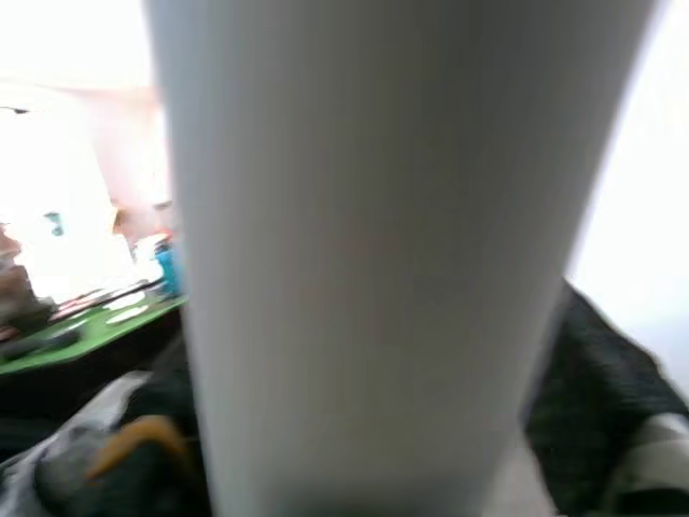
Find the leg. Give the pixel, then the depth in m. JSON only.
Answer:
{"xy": [377, 269], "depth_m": 0.048}

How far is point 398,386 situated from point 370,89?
0.114 ft

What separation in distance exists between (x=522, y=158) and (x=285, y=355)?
0.035 metres

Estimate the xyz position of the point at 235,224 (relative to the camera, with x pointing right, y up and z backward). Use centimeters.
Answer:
(-1.4, 0.3, -5.6)

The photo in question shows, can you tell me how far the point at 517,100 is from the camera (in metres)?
0.043

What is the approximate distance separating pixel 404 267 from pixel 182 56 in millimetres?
37

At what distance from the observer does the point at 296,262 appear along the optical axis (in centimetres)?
5.0

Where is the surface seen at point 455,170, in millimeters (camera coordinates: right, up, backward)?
(11, 8, -44)

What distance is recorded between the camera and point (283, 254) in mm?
55

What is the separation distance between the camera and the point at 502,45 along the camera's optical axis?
0.135ft

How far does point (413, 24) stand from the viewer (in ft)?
0.131

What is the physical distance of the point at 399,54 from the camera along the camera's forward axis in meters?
0.041

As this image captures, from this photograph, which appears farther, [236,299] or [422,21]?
[236,299]

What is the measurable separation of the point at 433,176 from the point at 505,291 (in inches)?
0.68

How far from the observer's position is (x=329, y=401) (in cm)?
5.5

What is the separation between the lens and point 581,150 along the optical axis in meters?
0.047
